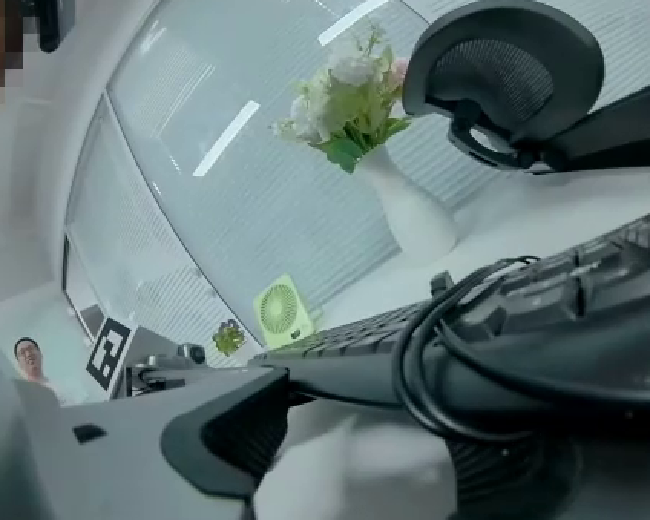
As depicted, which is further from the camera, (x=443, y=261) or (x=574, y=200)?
(x=443, y=261)

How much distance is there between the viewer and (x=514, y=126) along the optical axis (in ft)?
0.64

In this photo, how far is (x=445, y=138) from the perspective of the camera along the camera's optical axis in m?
0.48

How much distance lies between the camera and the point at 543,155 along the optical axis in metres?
0.18

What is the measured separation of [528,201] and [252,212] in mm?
697

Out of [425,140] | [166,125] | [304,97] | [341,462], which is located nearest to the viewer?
[341,462]

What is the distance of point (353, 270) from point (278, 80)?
0.60m

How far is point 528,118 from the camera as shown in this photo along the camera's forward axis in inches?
6.54

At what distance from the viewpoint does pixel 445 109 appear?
241 mm

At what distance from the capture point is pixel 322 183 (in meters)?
0.62

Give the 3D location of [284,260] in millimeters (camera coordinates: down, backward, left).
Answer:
(0, -725, 127)

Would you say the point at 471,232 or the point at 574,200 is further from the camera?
the point at 471,232

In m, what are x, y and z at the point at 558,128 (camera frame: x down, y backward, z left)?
(-0.132, -0.137, -0.221)

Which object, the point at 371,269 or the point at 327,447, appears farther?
the point at 371,269

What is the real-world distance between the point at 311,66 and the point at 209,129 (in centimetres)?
38.6

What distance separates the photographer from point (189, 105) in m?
0.69

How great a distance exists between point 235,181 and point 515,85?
732 mm

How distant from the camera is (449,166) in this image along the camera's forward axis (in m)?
0.50

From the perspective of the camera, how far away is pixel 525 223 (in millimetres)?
212

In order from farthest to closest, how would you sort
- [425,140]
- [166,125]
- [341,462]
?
1. [166,125]
2. [425,140]
3. [341,462]

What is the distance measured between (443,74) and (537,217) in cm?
19.6

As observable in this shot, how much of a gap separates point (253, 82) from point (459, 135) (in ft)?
2.14

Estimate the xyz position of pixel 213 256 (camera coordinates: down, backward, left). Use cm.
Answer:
(-1.1, -81.1, 39.9)
